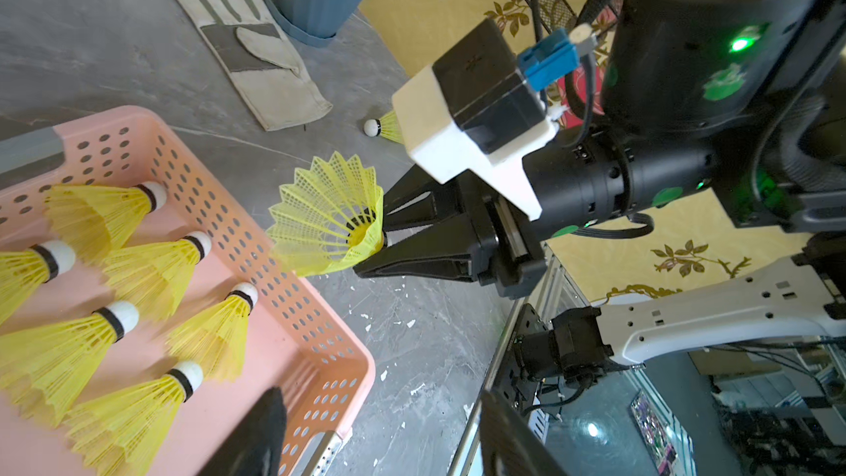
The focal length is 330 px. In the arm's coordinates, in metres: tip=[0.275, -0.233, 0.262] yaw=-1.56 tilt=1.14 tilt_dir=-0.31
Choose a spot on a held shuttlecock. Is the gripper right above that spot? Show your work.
Held shuttlecock: pixel (325, 215)
Going straight down, the gripper lands at: (199, 433)
Gap right in the picture ≈ 0.006 m
Gap up in the picture ≈ 0.096 m
Picture right, in the arm's axes = (cos(yaw), sin(yaw)) = (cos(-1.56), sin(-1.56)) = (0.011, -1.000)
Picture up, in the arm's axes = (-sin(yaw), cos(yaw)) = (1.000, 0.011)
Move = gap right * picture right + gap up * picture up = 0.006 * (0.011, -1.000) + 0.096 * (1.000, 0.011) = (0.096, -0.005) m
Goal = tip + move = (0.275, -0.233) + (0.096, -0.005) = (0.371, -0.238) m
Length of the move = sqrt(0.096^2 + (-0.005)^2) = 0.096 m
Lined up (within 0.02 m)? 0.096 >= 0.02, so no
